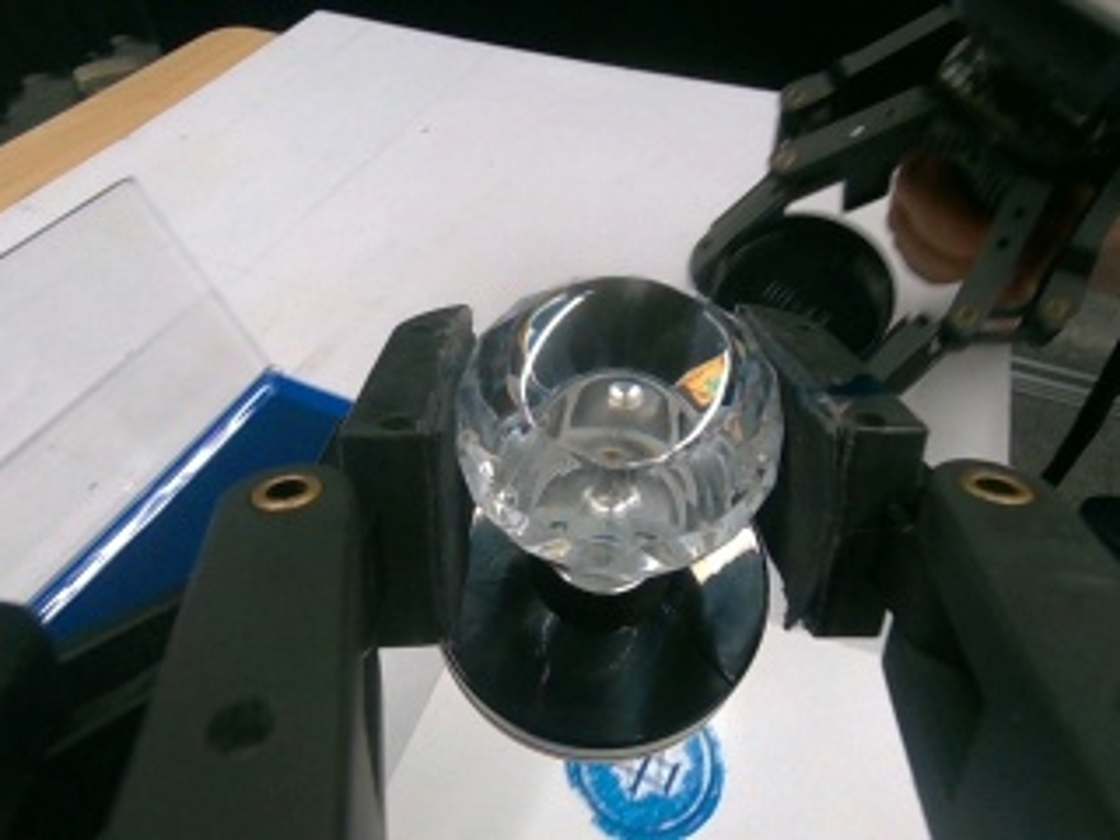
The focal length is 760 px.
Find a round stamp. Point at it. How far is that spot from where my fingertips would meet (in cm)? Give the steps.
Where the fingertips would meet: pixel (598, 388), depth ≈ 10.8 cm
Round stamp: pixel (652, 796), depth ≈ 21.1 cm
Ahead = object depth - fingertip depth = 21.1 - 10.8 = 10.3 cm
Right of the fingertips ≈ 2.0 cm
Down from the fingertips ≈ 10.9 cm
Total distance = sqrt(ahead^2 + right^2 + down^2) = sqrt(10.3^2 + 2.0^2 + 10.9^2) = 15.1 cm
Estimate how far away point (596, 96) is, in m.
0.490
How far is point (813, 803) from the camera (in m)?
0.210
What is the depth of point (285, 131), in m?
0.460
